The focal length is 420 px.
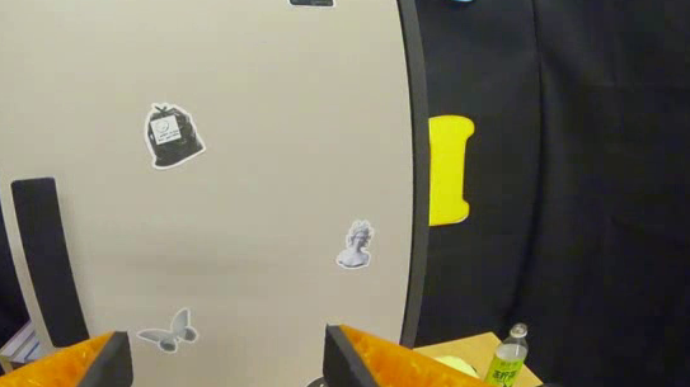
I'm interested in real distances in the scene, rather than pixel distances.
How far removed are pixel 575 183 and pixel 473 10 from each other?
50.9cm

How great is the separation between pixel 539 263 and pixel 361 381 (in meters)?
1.006

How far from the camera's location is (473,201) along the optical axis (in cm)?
95.4

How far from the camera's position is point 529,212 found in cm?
98.7

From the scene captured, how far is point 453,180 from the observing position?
36.73 inches

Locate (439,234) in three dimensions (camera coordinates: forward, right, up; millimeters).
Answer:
(956, 223, -109)

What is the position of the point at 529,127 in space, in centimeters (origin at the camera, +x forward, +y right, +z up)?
(94.1, 46.1, 16.8)

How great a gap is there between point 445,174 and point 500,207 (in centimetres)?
18.1

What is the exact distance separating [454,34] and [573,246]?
0.626 meters

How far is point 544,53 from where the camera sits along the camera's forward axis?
900 mm

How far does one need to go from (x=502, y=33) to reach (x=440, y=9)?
172 mm

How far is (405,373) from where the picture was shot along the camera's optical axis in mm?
119

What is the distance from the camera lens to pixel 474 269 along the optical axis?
99.3cm

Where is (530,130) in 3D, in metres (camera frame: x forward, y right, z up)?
(0.943, 0.464, 0.161)

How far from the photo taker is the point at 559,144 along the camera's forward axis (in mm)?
909

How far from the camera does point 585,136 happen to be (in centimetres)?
84.9

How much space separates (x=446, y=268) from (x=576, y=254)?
0.333m

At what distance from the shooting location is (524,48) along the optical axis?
90.5 cm
